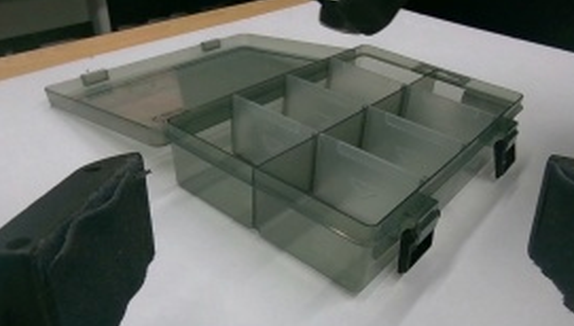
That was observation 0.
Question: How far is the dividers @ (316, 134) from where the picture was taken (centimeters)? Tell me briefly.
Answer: 24 centimetres.

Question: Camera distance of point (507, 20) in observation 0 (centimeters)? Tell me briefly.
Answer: 87 centimetres, roughly.

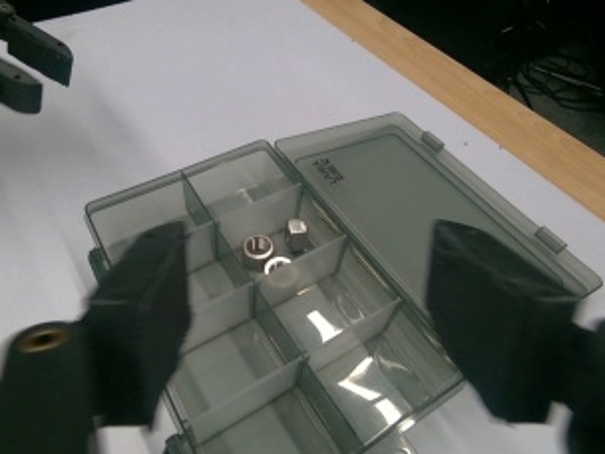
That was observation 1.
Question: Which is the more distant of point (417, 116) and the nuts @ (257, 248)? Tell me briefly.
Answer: I think point (417, 116).

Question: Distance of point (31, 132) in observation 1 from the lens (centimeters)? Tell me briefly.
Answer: It's roughly 35 centimetres from the lens.

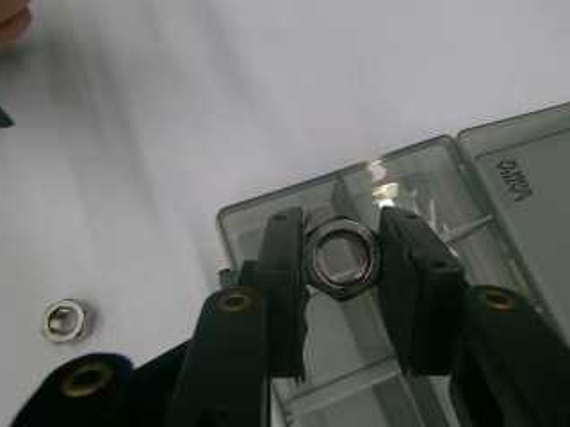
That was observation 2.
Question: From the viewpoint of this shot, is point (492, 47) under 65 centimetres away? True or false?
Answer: True

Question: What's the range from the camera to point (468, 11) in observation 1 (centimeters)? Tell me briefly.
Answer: Close to 142 centimetres.

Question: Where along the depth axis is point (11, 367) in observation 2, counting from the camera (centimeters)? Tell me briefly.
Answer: Its depth is about 21 centimetres.

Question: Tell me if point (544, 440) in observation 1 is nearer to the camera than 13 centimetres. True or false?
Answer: False

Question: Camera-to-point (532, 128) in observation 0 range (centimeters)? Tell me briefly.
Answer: I'd say 37 centimetres.

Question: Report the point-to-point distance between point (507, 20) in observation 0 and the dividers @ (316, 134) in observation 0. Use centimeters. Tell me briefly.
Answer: Approximately 79 centimetres.

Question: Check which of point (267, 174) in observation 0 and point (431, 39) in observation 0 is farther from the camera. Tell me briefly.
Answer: Looks like point (431, 39) in observation 0.

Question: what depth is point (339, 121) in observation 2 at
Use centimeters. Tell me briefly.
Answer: Estimated at 25 centimetres.

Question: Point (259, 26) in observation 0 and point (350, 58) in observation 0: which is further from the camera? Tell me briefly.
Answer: Point (259, 26) in observation 0 is further away.

